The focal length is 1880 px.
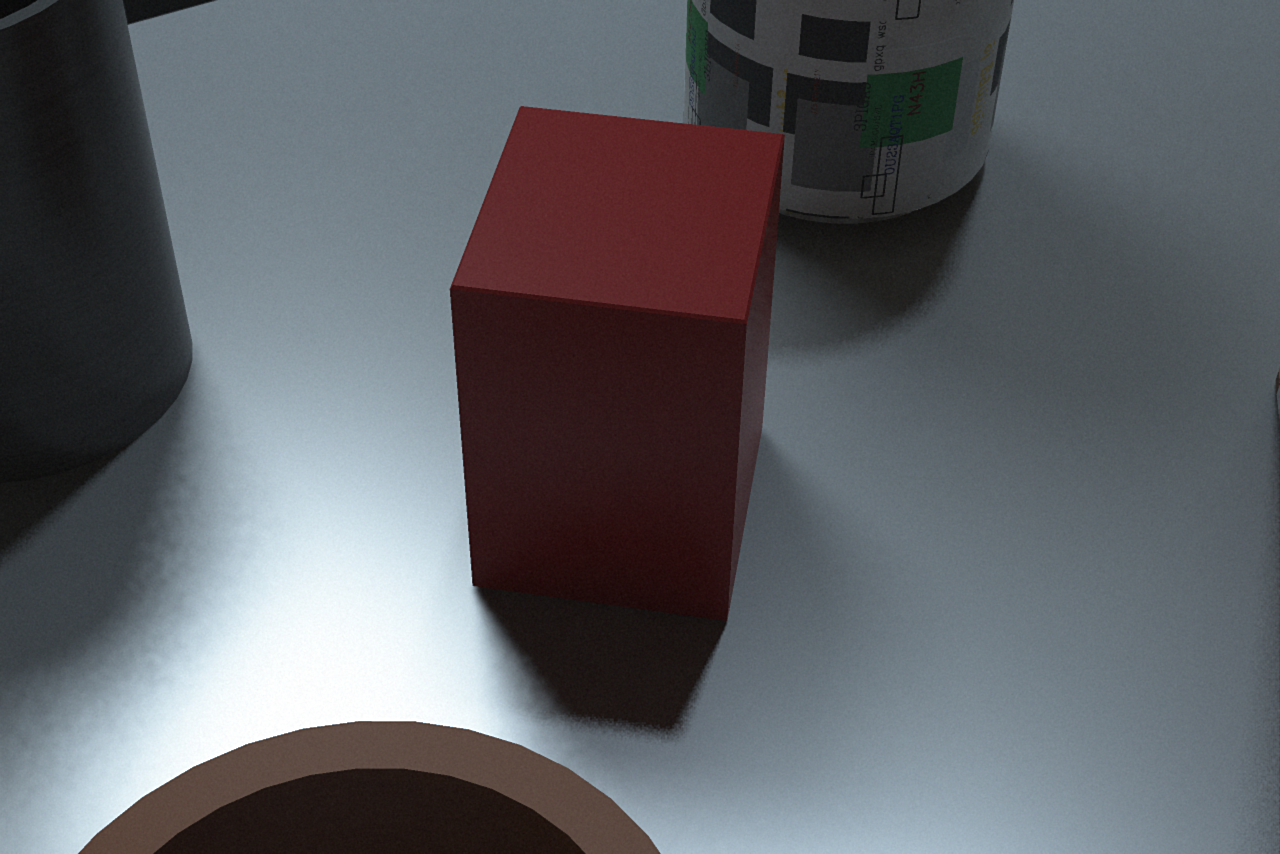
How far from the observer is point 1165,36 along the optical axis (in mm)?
498

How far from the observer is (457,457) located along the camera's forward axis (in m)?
0.381

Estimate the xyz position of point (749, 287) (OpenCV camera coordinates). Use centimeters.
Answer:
(1.8, -2.3, 30.5)

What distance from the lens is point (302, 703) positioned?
1.101 feet

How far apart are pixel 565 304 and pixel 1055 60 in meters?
0.234

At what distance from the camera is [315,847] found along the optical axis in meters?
0.278

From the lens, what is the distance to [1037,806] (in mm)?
321

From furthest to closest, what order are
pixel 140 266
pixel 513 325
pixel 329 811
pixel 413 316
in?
pixel 413 316
pixel 140 266
pixel 513 325
pixel 329 811

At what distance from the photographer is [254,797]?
0.869ft

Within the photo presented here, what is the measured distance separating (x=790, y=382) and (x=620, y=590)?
7.3 cm

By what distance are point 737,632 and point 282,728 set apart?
0.276ft

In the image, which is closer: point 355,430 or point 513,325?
point 513,325

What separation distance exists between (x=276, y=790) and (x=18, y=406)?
13.0cm

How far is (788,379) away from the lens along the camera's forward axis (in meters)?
0.399

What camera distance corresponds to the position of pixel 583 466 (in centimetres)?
32.8

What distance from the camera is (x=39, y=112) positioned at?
326mm

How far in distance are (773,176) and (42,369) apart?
14.4 centimetres

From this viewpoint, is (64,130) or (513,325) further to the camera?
(64,130)

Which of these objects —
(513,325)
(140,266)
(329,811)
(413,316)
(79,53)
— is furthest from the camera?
(413,316)

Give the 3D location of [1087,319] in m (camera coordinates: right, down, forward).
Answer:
(0.099, -0.024, 0.414)

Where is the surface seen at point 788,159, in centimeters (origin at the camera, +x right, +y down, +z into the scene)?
(3.3, -6.0, 42.2)

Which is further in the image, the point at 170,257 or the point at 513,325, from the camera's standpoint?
the point at 170,257

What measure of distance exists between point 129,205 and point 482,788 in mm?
150
